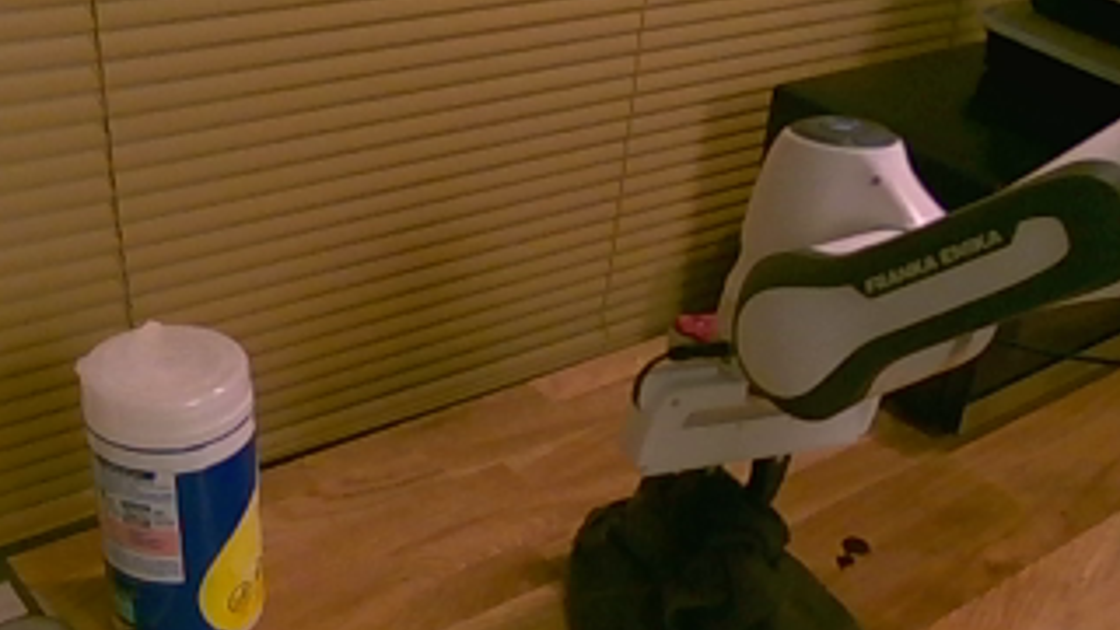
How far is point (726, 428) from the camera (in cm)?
98.0
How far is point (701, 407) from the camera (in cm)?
96.0
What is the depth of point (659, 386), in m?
0.948
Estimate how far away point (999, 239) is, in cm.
69.2
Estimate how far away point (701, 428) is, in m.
0.970
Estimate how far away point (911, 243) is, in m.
0.728
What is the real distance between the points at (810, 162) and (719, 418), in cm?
19.7
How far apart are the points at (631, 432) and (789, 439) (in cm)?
12.2
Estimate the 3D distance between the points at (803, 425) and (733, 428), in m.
0.061
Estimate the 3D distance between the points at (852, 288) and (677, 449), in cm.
24.5
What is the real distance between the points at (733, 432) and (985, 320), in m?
0.294
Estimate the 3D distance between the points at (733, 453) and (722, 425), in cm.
3.2
